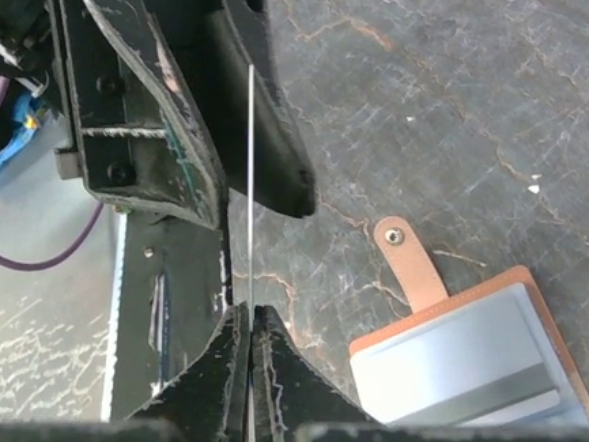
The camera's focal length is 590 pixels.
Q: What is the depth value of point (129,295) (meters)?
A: 0.492
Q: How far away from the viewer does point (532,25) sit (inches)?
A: 15.2
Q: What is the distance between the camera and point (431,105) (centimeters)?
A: 40.2
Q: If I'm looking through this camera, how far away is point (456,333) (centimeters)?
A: 29.0
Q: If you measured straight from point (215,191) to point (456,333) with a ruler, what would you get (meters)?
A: 0.183
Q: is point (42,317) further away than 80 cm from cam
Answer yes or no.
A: no
